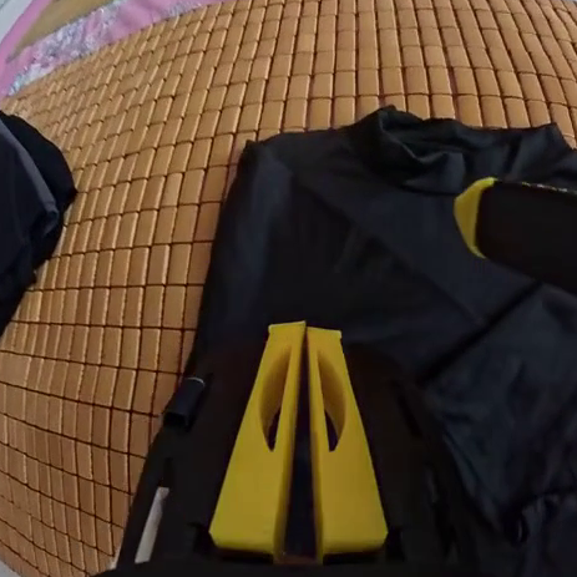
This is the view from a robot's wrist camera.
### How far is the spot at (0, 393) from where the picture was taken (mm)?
Maybe 396 mm.

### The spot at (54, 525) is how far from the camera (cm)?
Its depth is about 32.6 cm.

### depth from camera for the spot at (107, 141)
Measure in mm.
Roughly 447 mm.

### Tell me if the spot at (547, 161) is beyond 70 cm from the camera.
no

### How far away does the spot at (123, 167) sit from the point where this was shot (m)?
Around 0.418 m.

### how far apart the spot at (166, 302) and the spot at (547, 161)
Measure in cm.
My estimate is 41.3 cm.

